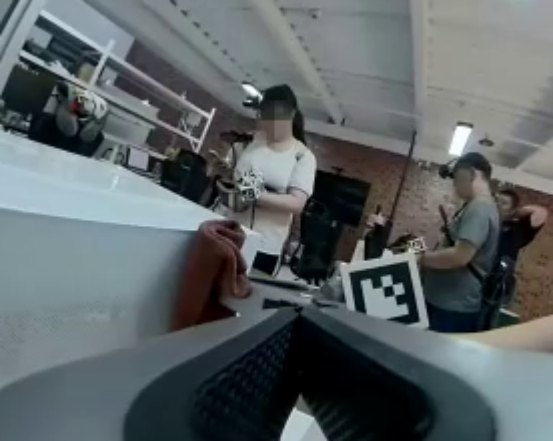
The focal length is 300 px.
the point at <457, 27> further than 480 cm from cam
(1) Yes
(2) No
2

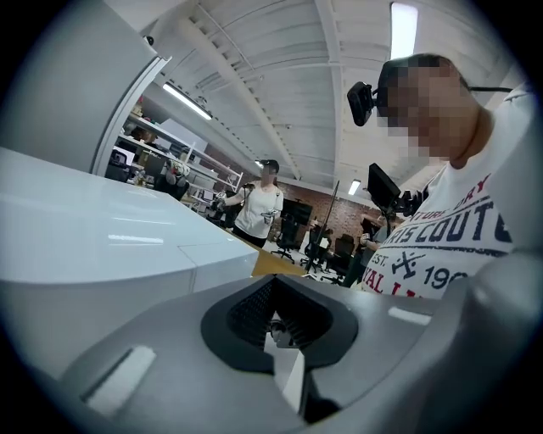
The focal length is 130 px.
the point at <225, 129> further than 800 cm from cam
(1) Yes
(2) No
2

